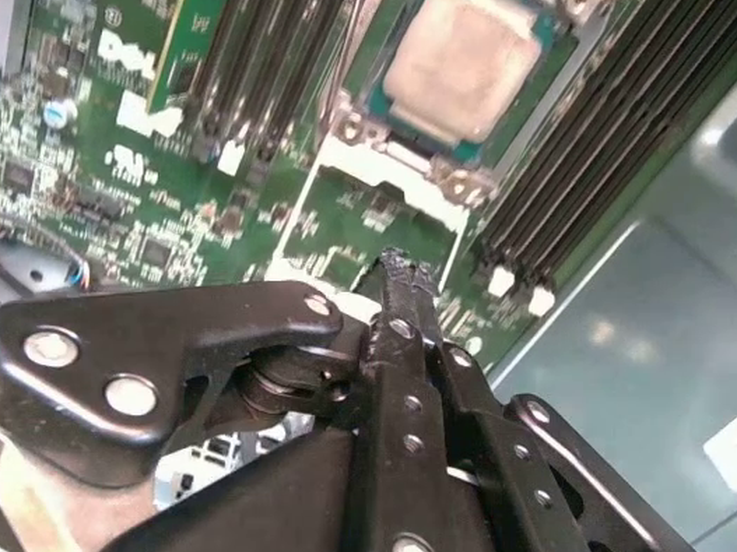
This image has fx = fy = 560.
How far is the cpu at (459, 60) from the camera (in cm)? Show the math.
Actual span ≈ 4.3 cm
Endpoints: (408, 30), (516, 94)
Span in pixels = √((516 - 408)² + (94 - 30)²) = 126 px
Distance = focal length · actual span / span in pixels = 560 · 4.3 / 126 = 19.1 cm
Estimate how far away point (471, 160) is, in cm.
20.7
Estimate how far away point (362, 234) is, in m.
0.229
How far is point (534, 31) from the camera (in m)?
0.181
